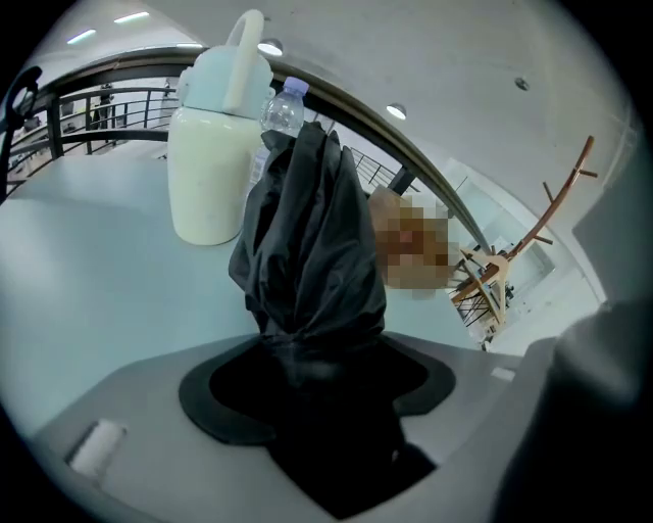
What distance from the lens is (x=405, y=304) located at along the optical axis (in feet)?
0.81

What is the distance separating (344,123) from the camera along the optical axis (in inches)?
13.34

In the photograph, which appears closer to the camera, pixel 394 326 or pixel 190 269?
pixel 190 269

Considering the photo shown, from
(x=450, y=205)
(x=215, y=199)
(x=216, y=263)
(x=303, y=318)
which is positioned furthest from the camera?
(x=450, y=205)

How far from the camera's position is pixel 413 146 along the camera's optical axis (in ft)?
1.30

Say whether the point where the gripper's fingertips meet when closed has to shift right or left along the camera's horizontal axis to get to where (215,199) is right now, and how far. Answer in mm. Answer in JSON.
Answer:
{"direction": "left", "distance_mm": 106}

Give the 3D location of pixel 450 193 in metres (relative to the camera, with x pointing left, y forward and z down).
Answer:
(-0.579, 0.555, -0.295)

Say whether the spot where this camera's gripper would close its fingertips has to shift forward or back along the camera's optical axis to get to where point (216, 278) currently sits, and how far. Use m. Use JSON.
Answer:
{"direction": "forward", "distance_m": 0.021}

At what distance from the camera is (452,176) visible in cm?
306.2

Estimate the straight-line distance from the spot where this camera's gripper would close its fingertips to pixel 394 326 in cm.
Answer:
14.3

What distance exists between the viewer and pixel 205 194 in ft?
0.37

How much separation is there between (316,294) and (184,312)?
0.11 m

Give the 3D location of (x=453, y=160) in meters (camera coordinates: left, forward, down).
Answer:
(-3.210, 2.744, -2.400)

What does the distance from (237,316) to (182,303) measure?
0.05 meters

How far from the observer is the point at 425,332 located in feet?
0.73

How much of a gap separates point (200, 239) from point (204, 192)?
0.05 m

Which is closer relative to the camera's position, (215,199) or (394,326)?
(215,199)

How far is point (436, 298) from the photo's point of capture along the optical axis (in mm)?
315

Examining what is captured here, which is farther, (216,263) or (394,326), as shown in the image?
(394,326)

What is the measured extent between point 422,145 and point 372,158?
226.1 cm

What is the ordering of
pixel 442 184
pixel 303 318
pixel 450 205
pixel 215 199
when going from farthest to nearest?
pixel 450 205 > pixel 442 184 > pixel 215 199 > pixel 303 318

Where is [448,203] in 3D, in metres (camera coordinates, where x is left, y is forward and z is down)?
(-0.613, 0.611, -0.267)

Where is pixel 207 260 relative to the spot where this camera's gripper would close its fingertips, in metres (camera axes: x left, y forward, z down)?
(0.126, 0.027, -0.051)

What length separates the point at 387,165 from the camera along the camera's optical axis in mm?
4765

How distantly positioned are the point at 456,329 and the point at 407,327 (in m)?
0.19

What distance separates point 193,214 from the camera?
11.8 centimetres

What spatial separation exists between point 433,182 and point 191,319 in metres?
0.77
